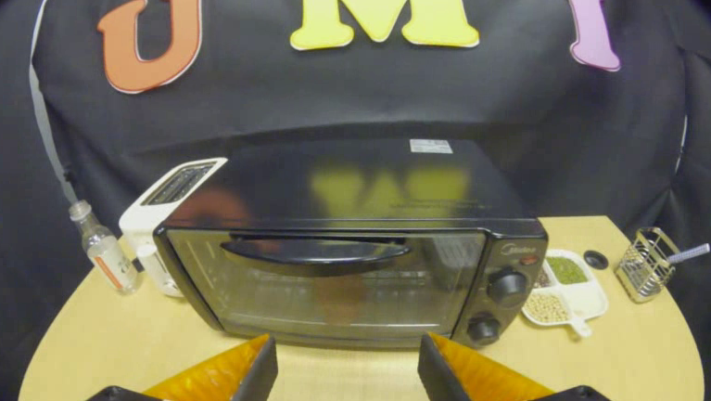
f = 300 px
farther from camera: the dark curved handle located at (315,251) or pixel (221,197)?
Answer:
pixel (221,197)
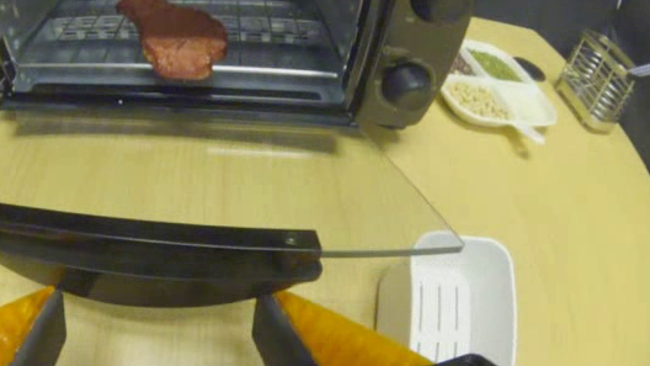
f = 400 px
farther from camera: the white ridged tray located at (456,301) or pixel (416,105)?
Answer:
pixel (416,105)
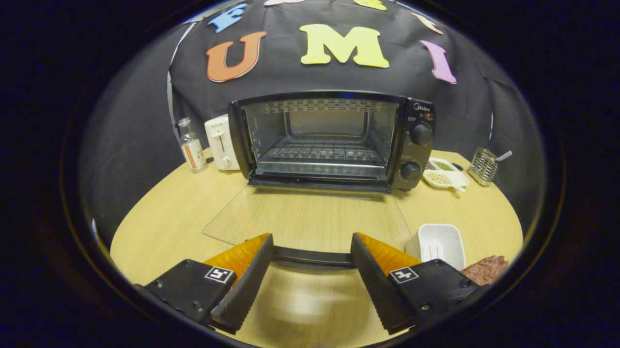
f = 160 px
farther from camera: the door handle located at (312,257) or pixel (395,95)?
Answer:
pixel (395,95)
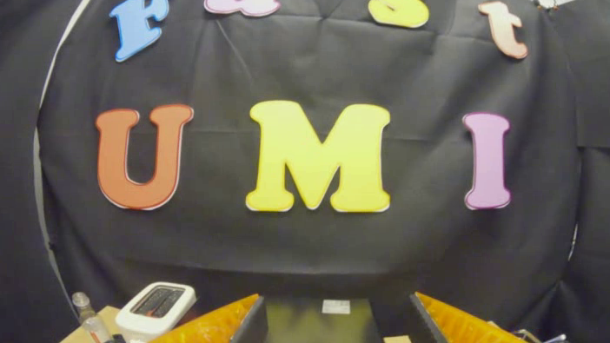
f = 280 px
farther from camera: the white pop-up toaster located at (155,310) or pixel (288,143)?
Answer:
pixel (288,143)
